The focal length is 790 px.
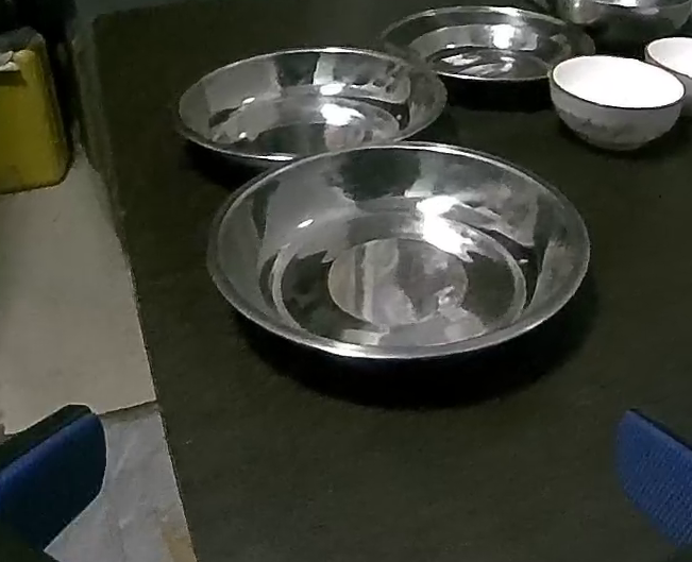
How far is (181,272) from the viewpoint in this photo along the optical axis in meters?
0.378

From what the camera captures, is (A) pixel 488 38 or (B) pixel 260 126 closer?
(B) pixel 260 126

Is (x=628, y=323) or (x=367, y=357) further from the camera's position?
(x=628, y=323)

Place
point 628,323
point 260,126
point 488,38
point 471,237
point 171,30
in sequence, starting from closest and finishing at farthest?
point 628,323 < point 471,237 < point 260,126 < point 488,38 < point 171,30

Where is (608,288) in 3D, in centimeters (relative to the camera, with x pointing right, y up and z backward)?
(12.2, -0.5, -35.7)

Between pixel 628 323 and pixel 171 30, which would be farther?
pixel 171 30

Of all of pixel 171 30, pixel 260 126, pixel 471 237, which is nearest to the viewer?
pixel 471 237

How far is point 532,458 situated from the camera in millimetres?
278

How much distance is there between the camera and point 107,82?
1.908 feet

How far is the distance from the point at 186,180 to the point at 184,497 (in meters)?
0.229

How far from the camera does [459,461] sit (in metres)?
0.278

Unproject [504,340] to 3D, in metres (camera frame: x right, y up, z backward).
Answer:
(0.058, -0.022, -0.288)

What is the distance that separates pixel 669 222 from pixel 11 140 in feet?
5.750

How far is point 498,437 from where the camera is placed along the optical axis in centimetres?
28.7

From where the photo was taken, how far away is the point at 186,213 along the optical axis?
0.422 m

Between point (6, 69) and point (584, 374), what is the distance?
1727mm

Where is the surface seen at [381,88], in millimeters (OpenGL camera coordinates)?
(23, 126, -509)

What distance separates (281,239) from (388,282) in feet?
0.183

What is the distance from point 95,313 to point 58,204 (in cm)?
46.2

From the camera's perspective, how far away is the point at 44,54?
1.753 metres

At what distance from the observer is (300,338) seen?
29.1 centimetres

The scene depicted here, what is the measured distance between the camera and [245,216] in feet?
1.203
